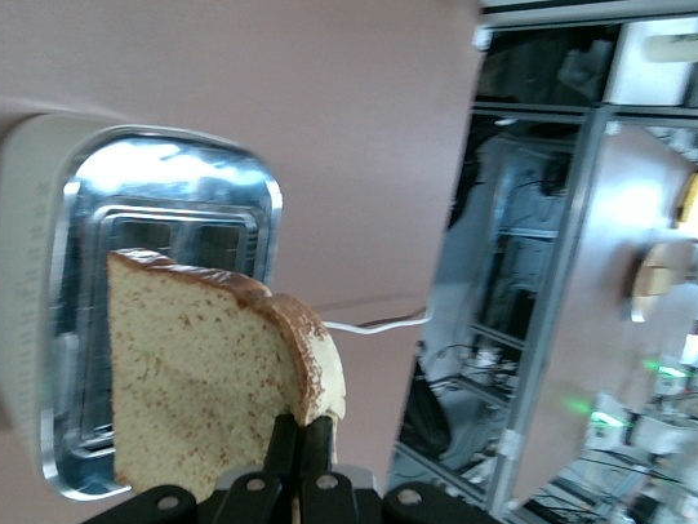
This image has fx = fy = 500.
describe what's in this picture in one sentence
a black gripper holds a slice of bread by a shiny silver and white toaster on a pinkish surface, with a metal frame, cables and green lights in the background.
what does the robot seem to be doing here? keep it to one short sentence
it seems to be putting a slice of bread in a toaster or taking one out.
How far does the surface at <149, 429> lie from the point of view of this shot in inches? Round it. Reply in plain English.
In camera coordinates, the surface at <149, 429> has a depth of 8 inches.
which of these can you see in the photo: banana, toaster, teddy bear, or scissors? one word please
toaster
